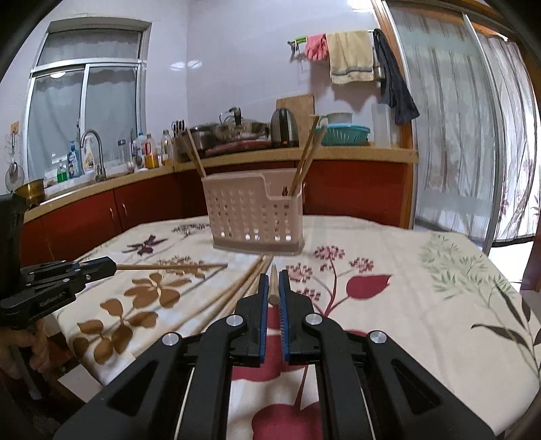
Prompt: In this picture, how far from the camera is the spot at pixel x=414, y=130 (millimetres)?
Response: 847

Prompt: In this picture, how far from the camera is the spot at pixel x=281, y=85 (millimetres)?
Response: 1121

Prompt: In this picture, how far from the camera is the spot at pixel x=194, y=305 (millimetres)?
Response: 253

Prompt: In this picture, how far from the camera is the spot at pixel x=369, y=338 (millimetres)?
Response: 61

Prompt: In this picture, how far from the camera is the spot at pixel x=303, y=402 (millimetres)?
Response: 123

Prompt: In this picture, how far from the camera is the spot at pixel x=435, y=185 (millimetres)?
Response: 1004

